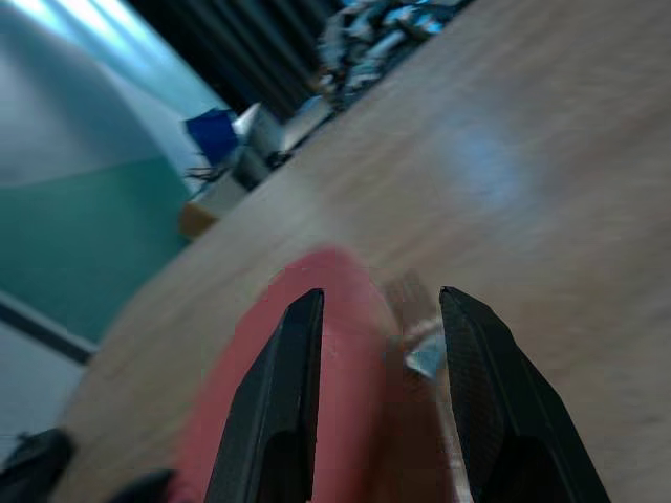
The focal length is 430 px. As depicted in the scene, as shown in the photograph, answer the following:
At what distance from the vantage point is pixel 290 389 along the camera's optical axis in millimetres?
72

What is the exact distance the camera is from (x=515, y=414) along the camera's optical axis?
68 mm

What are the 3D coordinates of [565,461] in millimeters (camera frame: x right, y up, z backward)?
(34, -31, -63)

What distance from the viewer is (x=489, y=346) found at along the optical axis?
7.7cm

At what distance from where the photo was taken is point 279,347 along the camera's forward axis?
79 millimetres

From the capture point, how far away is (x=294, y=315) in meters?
0.089

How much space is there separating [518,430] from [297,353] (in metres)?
0.038

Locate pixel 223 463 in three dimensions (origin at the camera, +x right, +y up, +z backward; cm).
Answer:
(-1.7, -3.3, -6.6)

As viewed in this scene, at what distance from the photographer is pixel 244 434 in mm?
67

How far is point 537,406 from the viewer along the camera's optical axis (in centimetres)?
7.1

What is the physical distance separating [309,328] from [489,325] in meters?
0.035

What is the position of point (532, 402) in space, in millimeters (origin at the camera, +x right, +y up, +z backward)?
(33, -26, -71)

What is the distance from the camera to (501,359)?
7.6 cm

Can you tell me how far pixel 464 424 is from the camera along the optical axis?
0.088 meters
